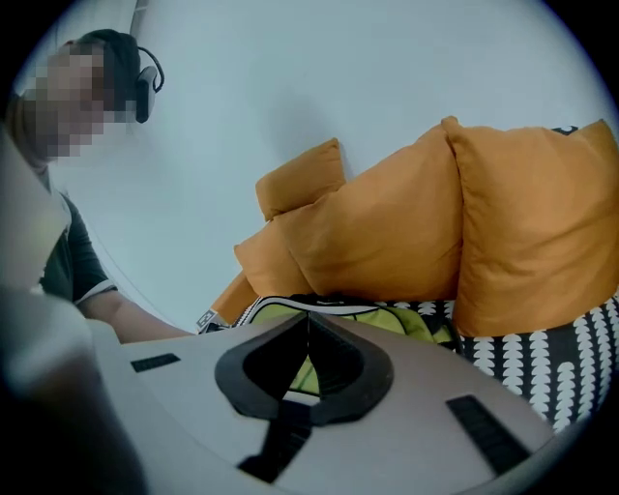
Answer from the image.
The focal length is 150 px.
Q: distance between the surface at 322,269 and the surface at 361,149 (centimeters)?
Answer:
The real-world distance between the surface at 322,269 and the surface at 361,149 is approximately 32.0 cm.
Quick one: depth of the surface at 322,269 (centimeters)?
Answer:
The surface at 322,269 lies at roughly 34.1 cm from the camera.
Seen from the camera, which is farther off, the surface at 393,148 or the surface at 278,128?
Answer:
Looking at the surface at 393,148 and the surface at 278,128, the one further back is the surface at 278,128.
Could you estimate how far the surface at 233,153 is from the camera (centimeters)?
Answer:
The camera's distance to the surface at 233,153 comes out to 51.9 cm.
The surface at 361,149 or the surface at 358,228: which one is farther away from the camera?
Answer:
When the surface at 361,149 and the surface at 358,228 are compared by camera distance, the farther is the surface at 361,149.
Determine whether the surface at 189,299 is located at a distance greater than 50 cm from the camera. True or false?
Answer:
True.
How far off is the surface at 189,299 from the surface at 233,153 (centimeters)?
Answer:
A straight line from the surface at 233,153 to the surface at 189,299 would be 131.2 cm long.
